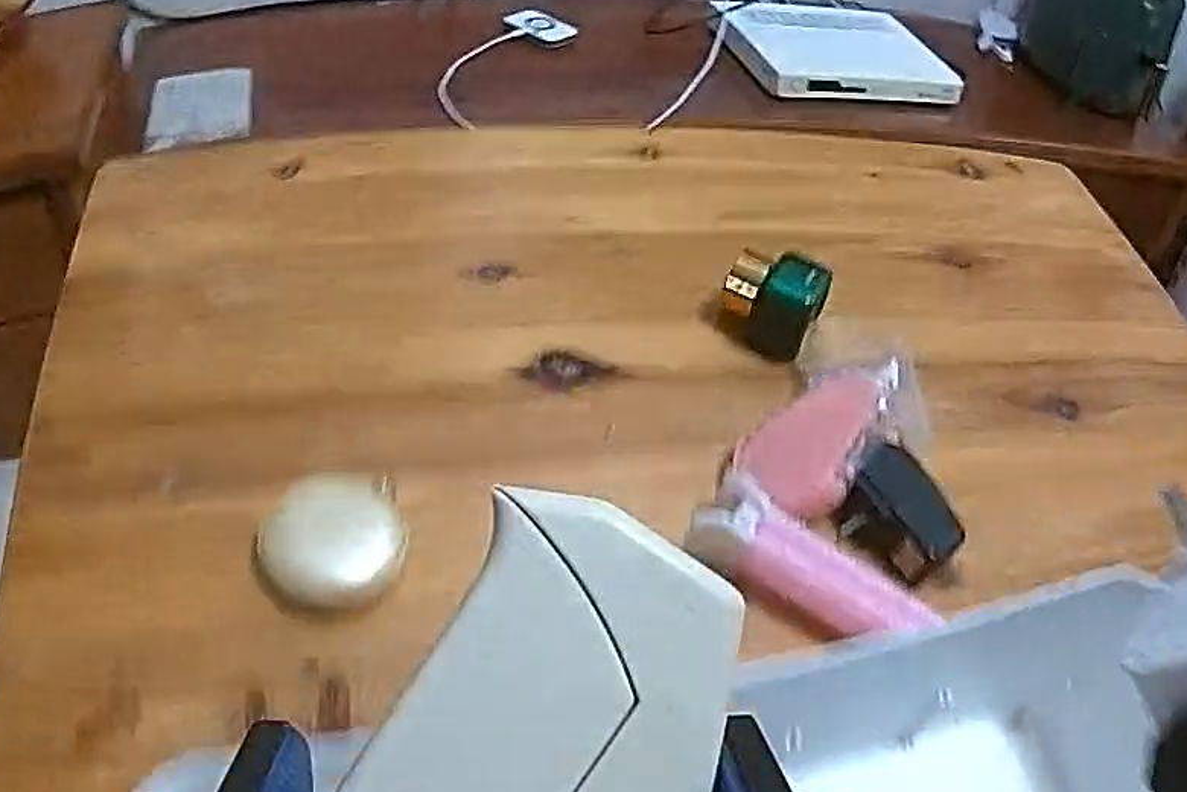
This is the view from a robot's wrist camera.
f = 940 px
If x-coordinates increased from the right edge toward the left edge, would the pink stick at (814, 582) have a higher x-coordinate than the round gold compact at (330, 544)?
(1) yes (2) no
2
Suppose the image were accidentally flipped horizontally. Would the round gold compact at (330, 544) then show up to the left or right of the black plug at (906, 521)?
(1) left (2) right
2
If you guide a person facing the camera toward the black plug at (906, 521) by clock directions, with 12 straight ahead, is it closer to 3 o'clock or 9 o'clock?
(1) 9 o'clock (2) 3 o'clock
1
